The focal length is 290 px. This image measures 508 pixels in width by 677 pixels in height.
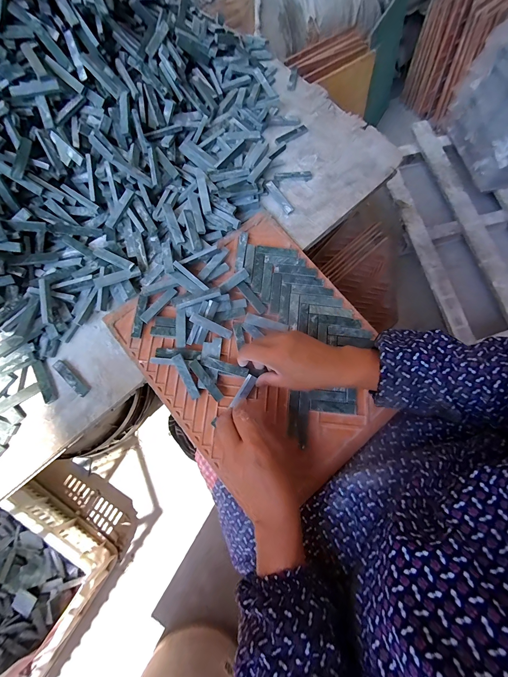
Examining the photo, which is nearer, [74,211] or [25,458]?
[25,458]

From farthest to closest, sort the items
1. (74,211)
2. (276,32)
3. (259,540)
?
(276,32)
(74,211)
(259,540)

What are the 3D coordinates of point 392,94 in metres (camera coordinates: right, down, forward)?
(0.527, -0.926, 1.089)

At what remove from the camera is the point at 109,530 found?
72.1 cm

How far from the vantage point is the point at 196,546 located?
74.7 centimetres

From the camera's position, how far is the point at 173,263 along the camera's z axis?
0.40 m

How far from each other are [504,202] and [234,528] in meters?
1.25

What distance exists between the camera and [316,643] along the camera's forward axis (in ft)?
0.81

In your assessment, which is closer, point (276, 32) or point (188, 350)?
point (188, 350)

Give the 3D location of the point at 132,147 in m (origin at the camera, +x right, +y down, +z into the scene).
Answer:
(-0.183, -0.288, 0.433)

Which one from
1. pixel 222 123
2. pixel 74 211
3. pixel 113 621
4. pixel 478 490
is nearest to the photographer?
pixel 478 490

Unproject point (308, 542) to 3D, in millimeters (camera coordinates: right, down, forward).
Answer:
(65, 241, 339)

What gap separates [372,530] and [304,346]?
20.5 centimetres

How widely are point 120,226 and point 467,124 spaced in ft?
3.68

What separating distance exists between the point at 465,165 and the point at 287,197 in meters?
0.90

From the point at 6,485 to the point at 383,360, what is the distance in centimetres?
46.8

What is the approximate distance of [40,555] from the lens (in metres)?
0.64

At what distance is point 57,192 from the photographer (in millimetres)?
413

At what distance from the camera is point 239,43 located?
1.737 feet

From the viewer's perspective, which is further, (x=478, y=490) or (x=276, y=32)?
(x=276, y=32)

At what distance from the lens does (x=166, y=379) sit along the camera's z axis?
39.6 centimetres

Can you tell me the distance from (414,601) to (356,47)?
1.13 metres

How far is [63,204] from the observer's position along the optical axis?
42.5 cm
